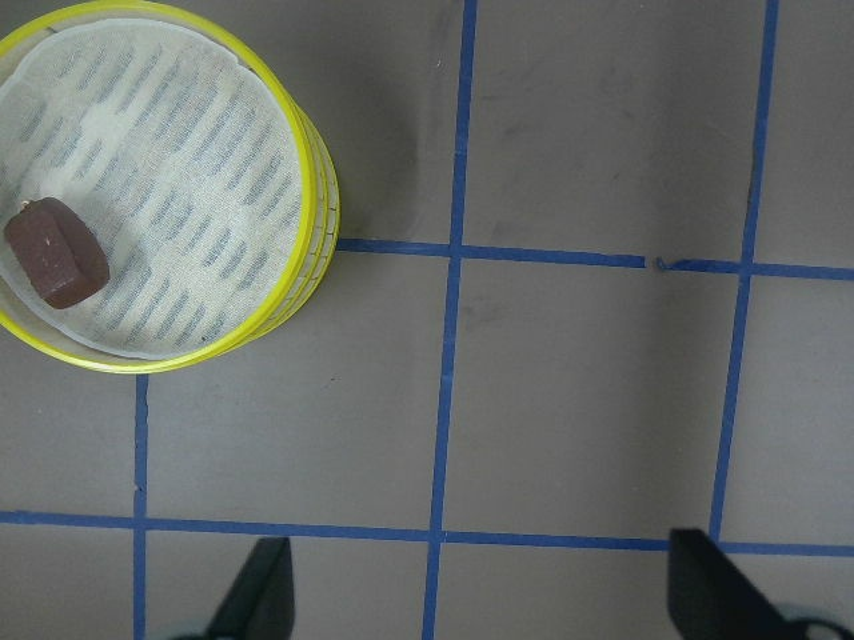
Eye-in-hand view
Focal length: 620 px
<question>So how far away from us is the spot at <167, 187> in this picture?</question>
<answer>Roughly 15.6 inches.</answer>
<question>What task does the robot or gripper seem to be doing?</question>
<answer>Moving an object into or out of a round container</answer>
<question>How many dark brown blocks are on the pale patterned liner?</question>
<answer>One brown block</answer>
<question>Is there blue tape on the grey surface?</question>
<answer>Yes, strips of blue tape form a grid on the grey surface.</answer>
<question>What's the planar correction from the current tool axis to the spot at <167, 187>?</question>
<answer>Adjust 7.1 inches to the left and 4.8 inches up.</answer>
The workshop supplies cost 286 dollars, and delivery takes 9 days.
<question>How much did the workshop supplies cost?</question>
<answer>286 dollars</answer>
